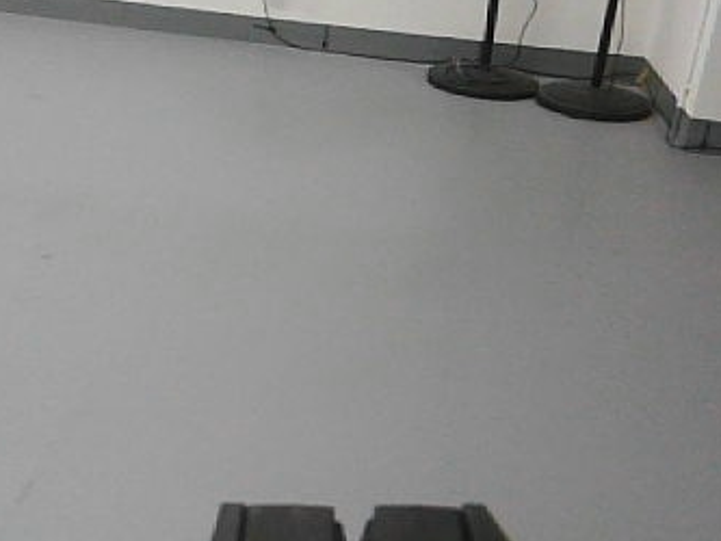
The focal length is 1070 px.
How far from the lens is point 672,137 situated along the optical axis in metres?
3.494

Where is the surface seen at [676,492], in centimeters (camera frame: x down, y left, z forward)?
(36.1, -51.2, 173.9)

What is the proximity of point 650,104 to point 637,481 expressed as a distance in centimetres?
235.1

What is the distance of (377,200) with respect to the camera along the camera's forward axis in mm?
2794

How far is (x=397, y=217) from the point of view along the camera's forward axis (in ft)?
8.808

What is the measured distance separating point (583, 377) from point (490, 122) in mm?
1615

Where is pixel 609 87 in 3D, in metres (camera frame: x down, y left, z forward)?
(-0.659, -0.895, 3.896)

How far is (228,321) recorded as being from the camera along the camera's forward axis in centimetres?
211.1

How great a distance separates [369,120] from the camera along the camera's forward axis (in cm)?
340.5

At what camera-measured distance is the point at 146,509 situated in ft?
5.121

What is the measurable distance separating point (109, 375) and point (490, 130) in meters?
1.880

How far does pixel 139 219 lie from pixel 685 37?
1986 millimetres

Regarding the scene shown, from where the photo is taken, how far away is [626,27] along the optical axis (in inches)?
157.98

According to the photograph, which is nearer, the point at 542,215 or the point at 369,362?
the point at 369,362

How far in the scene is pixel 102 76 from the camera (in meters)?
3.571

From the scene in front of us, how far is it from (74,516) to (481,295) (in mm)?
1089

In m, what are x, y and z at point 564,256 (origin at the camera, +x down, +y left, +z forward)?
(-0.033, -0.484, 2.562)

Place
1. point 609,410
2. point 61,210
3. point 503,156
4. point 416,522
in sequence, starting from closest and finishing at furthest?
point 416,522, point 609,410, point 61,210, point 503,156

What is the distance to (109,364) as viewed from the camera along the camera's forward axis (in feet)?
6.288

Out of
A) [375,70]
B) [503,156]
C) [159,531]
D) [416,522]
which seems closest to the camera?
[416,522]

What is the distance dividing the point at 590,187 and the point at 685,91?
0.638m

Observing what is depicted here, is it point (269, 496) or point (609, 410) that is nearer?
point (269, 496)

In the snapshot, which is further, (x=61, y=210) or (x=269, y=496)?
(x=61, y=210)
